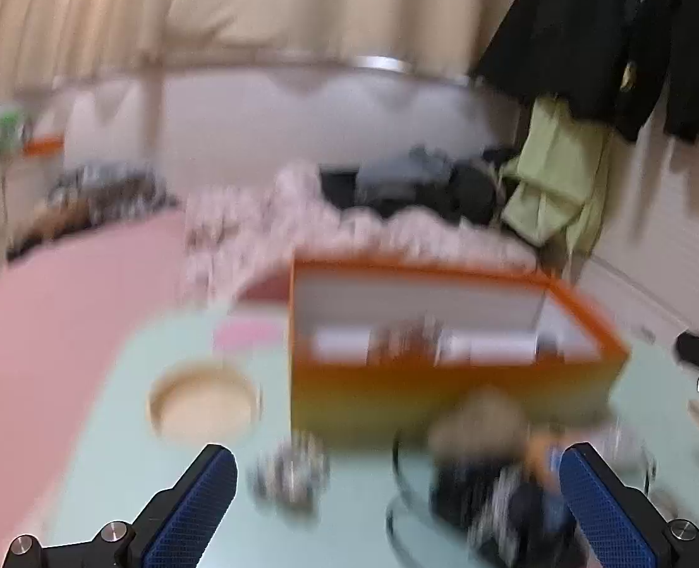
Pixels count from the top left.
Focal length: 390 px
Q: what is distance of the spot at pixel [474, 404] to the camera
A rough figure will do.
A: Approx. 20 centimetres
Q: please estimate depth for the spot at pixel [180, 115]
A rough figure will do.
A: Approx. 125 centimetres
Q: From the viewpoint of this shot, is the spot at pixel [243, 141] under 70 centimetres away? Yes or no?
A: No
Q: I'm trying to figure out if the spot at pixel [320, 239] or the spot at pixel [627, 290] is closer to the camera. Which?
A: The spot at pixel [320, 239]
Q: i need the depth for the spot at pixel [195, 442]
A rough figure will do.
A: Approx. 21 centimetres
